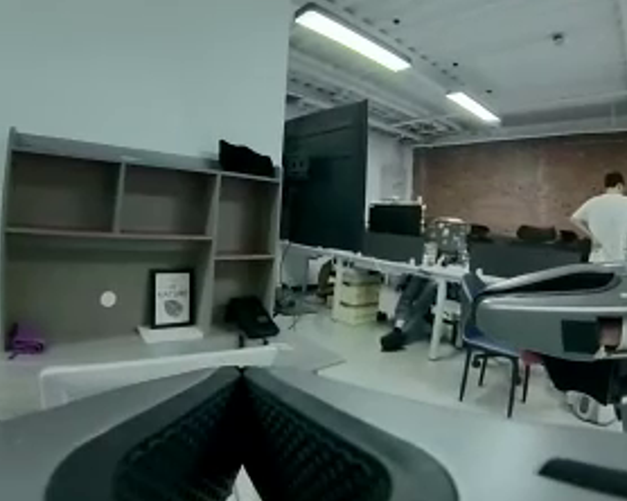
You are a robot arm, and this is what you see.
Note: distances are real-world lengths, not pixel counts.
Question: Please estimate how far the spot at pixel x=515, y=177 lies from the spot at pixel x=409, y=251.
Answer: approximately 9.5 feet

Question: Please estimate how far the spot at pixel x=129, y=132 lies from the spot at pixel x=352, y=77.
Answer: approximately 10.9 feet

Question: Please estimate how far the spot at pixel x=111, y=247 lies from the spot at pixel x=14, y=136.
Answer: approximately 1.4 feet

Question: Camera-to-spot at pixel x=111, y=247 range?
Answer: approximately 3.1 feet

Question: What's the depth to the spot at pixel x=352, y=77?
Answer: approximately 12.0 feet

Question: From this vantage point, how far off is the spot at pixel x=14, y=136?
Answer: approximately 2.1 feet

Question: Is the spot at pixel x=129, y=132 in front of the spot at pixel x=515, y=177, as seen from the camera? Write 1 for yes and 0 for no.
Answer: 1

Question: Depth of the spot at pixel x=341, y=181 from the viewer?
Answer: approximately 5.3 feet

